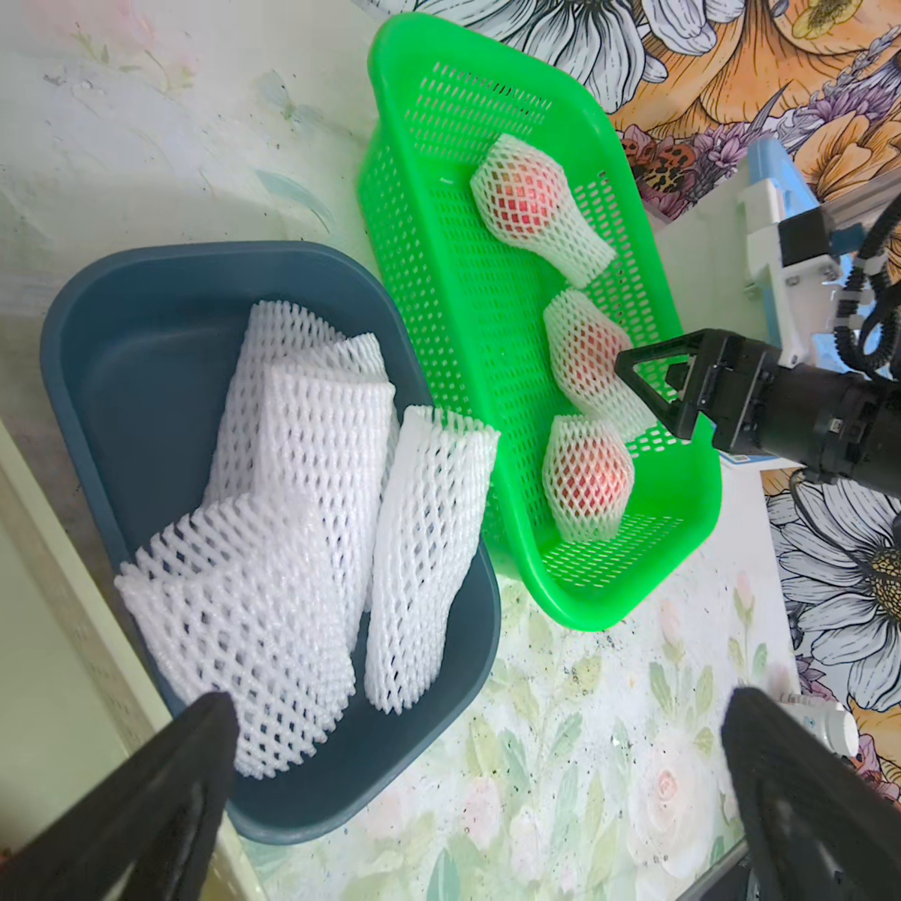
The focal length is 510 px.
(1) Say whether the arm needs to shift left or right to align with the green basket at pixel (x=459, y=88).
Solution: left
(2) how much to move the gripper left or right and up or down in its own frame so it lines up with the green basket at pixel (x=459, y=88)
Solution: 19 millimetres to the left, then 133 millimetres up
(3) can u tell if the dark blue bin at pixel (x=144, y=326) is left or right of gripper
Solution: left
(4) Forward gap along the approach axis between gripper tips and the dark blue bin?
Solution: 189 millimetres
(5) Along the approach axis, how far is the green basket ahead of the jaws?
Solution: 374 millimetres
